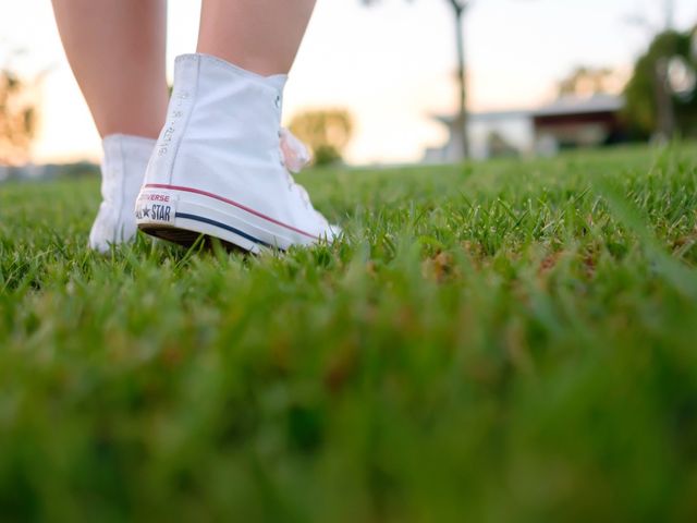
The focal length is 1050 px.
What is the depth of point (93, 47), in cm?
105.4
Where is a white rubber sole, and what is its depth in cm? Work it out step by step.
Pixel: (211, 219)
Endpoints: (137, 204), (316, 241)
Apparent size = sqrt((316 - 137)^2 + (241 - 204)^2) = 183 px
Real size ≈ 16.2 cm
Depth = focal length * real size / apparent size = 1050 * 16.2 / 183 = 93.0 cm
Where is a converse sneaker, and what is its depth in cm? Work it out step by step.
Pixel: (227, 163)
Endpoints: (187, 55), (257, 251)
Apparent size = sqrt((257 - 187)^2 + (251 - 55)^2) = 208 px
Real size ≈ 18.8 cm
Depth = focal length * real size / apparent size = 1050 * 18.8 / 208 = 94.9 cm
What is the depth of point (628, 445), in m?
0.545
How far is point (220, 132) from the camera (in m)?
0.958
